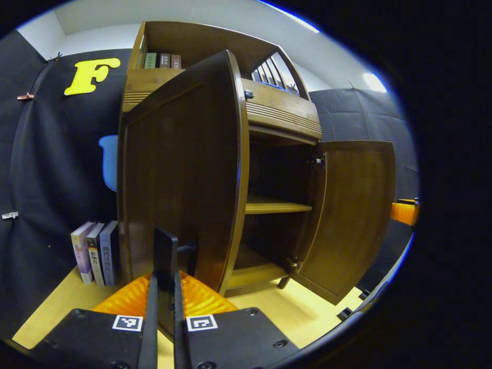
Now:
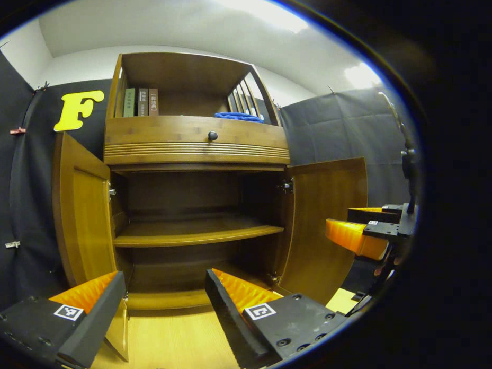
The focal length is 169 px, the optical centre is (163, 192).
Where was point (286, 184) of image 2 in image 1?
[318, 160]
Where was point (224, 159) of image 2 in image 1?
[259, 120]
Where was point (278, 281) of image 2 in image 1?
[299, 267]
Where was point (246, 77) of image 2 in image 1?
[272, 56]
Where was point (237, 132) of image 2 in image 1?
[272, 97]
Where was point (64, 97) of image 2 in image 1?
[77, 64]
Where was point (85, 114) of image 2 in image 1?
[99, 79]
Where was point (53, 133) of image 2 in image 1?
[63, 98]
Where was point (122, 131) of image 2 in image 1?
[145, 80]
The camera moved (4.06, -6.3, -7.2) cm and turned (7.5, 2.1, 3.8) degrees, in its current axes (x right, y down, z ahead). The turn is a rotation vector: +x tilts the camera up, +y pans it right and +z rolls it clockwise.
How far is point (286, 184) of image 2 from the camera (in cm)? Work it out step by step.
In image 1: (318, 160)
Lens distortion: too large to triangulate
Depth ~ 42.9 cm
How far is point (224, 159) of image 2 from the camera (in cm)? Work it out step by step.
In image 1: (259, 120)
Lens distortion: too large to triangulate
Depth ~ 42.4 cm
